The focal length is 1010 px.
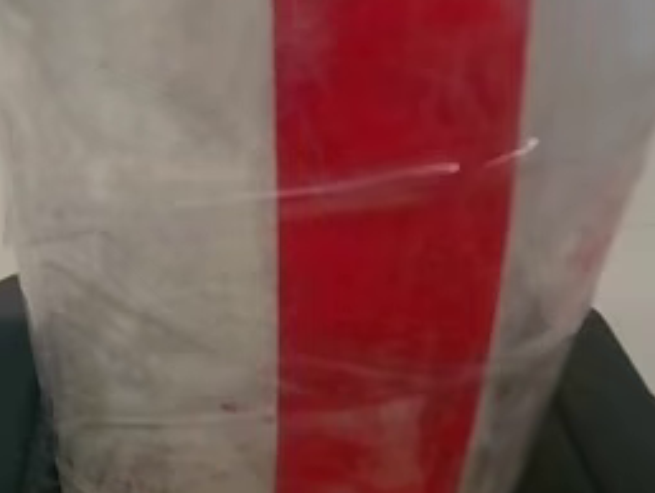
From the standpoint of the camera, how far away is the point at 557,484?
66mm

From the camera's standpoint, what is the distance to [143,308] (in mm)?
60

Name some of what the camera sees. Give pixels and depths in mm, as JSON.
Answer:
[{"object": "red label strip", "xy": [379, 90], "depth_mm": 58}]

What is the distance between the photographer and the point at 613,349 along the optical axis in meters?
0.073

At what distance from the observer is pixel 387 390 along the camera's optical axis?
2.43 inches

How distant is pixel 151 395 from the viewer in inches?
2.44

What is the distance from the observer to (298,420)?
0.062 metres

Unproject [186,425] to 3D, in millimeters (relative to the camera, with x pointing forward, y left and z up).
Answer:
(62, 9, -11)

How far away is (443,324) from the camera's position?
61 millimetres

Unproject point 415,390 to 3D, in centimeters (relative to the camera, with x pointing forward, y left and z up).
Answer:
(6.2, -0.5, -0.9)

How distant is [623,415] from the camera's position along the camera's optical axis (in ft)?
0.222
